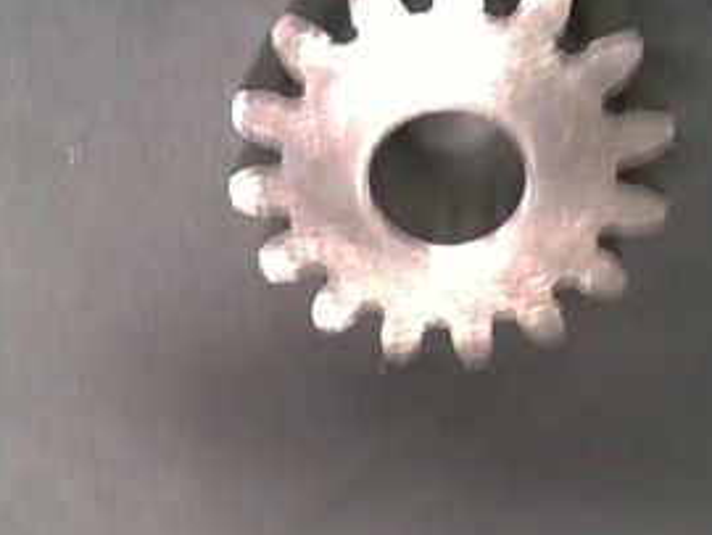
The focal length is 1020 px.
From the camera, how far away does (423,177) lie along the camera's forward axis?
0.111 meters

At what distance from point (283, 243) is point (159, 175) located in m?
0.031

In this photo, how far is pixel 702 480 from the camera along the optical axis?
143 millimetres

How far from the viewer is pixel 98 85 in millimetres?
123

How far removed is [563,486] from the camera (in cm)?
14.6

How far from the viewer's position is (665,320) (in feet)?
0.431

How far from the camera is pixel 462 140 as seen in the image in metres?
0.116

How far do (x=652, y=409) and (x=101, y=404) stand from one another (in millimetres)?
78

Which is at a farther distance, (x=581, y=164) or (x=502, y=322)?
(x=502, y=322)

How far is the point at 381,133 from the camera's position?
97mm

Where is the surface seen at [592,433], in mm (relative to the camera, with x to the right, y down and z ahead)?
(33, 23, 141)

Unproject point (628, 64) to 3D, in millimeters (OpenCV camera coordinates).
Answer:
(24, -18, 91)

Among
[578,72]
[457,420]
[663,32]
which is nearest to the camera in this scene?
[578,72]

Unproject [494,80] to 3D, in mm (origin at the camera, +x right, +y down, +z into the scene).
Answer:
(12, -17, 93)

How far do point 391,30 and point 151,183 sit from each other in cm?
4.7

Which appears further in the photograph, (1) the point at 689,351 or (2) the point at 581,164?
(1) the point at 689,351

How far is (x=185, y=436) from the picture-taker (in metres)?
0.147

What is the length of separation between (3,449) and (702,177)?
0.106 meters

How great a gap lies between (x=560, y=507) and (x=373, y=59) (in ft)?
0.270

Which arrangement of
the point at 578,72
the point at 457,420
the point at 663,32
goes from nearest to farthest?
the point at 578,72 → the point at 663,32 → the point at 457,420

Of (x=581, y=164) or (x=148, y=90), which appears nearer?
(x=581, y=164)

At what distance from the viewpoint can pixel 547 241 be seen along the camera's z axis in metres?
0.100
